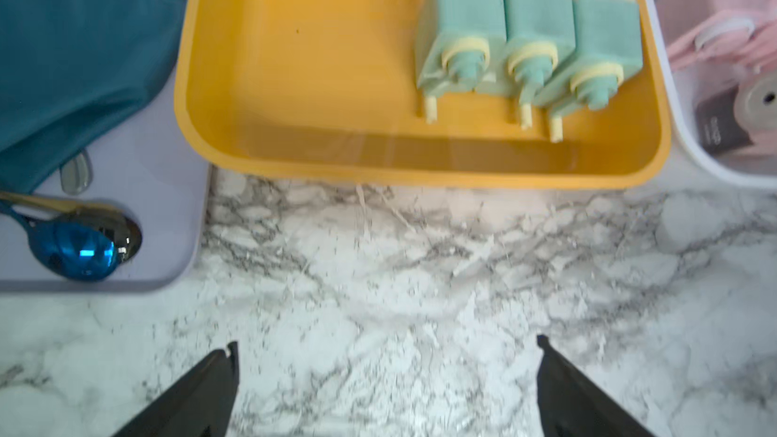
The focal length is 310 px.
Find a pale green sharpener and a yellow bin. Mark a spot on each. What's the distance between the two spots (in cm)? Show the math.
Pale green sharpener: pixel (460, 31), depth ≈ 21.8 cm
Yellow bin: pixel (298, 100), depth ≈ 27.9 cm
Offset across the image ≈ 13.1 cm
Depth offset = 27.9 - 21.8 = 6.1 cm
Total distance = √(offset across the image² + depth offset²) = √(13.1² + 6.1²) = 14.5 cm
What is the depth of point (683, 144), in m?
0.23
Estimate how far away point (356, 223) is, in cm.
26.0
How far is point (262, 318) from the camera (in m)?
0.24
